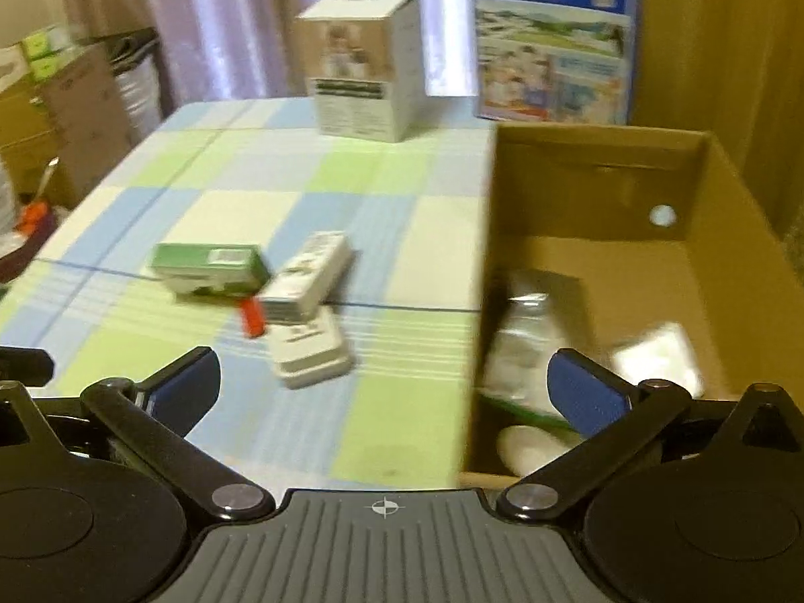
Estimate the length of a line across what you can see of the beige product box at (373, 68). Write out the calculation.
Actual size ≈ 16.7 cm
Edges: (305, 72), (423, 66)
Size in pixels = √((423 - 305)² + (72 - 66)²) = 118 px
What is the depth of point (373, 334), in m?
0.426
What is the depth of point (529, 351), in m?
0.305
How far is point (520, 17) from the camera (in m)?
0.586
